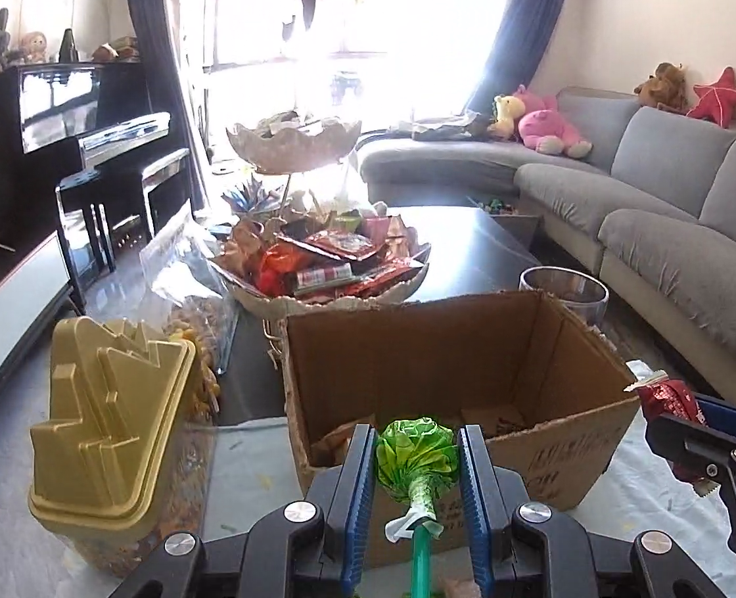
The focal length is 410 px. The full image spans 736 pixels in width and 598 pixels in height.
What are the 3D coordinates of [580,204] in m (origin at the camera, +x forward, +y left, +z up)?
(1.306, -0.764, 0.362)

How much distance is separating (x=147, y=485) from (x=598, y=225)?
55.32 inches

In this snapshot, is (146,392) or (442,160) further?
(442,160)

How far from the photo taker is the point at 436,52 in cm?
330.4

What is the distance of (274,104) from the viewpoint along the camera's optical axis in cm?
373.4

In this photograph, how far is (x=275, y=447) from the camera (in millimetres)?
377

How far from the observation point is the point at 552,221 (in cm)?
154.5

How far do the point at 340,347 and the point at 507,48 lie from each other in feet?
8.955

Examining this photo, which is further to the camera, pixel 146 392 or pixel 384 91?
pixel 384 91

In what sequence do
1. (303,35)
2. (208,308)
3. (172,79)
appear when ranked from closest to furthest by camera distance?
(208,308), (172,79), (303,35)

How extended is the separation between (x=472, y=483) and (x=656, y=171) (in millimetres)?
1999

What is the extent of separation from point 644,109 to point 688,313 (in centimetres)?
143.2

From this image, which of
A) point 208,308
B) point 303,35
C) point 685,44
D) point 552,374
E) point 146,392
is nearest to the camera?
point 146,392

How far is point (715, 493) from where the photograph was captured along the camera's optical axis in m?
0.268

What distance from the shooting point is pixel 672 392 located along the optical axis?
0.427 feet

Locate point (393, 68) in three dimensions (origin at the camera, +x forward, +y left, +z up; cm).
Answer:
(358.1, -18.7, 232.4)

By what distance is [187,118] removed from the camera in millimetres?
2151

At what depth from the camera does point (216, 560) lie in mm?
64

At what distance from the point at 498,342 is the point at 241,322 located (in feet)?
1.276

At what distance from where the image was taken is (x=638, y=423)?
14.68 inches

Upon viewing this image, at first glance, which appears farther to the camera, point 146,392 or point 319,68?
point 319,68

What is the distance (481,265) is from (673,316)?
652 mm

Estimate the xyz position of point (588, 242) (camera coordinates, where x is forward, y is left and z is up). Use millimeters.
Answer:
(1302, -790, 222)
